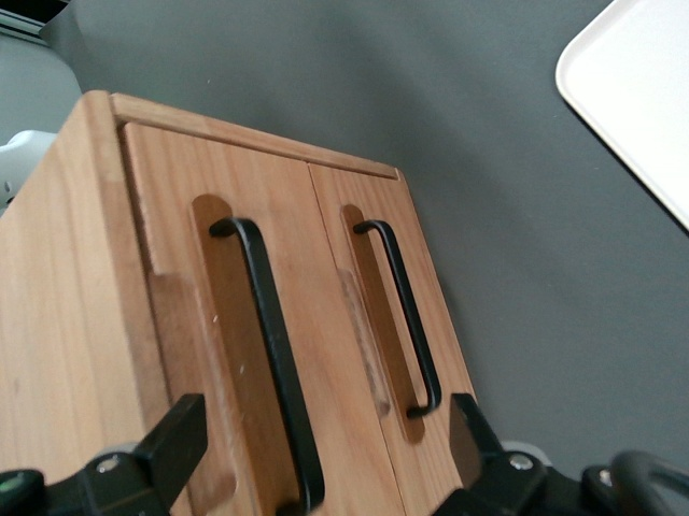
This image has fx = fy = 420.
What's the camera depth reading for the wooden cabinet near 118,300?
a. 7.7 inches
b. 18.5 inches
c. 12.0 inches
a.

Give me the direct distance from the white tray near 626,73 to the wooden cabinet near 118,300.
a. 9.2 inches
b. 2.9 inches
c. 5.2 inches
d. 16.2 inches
d.

